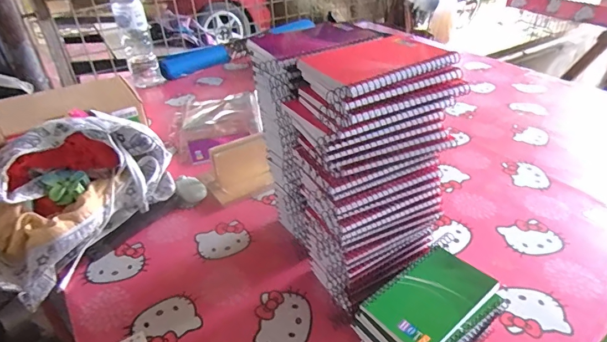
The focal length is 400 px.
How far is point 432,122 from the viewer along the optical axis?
15.59 inches

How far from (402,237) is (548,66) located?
2.57 m

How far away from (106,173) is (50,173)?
7.6 centimetres

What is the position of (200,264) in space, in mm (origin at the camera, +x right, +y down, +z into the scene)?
(-146, 134, 564)

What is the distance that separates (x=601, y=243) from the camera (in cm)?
56.7

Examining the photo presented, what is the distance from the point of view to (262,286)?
527mm

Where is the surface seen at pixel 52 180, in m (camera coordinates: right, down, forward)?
(-0.381, 0.016, 0.613)

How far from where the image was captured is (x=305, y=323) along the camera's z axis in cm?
47.7

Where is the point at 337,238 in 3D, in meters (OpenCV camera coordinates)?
(0.035, 0.069, 0.407)

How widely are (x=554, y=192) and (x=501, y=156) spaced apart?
124mm

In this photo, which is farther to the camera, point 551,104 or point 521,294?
point 551,104

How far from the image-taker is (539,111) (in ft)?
3.05

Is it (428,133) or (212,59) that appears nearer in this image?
(428,133)

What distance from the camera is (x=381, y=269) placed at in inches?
18.75

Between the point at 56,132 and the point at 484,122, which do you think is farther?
the point at 484,122

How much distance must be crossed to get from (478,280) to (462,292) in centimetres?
2.3

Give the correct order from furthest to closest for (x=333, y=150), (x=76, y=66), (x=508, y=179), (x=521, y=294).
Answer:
(x=76, y=66)
(x=508, y=179)
(x=521, y=294)
(x=333, y=150)

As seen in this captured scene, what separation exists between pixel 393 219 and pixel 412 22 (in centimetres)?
139.2

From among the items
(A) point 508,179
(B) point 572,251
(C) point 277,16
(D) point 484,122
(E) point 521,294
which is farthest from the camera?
(C) point 277,16

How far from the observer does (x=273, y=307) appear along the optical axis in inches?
19.61

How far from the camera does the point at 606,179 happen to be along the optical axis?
70.0cm

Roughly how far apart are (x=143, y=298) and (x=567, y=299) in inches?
21.32

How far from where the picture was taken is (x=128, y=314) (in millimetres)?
497
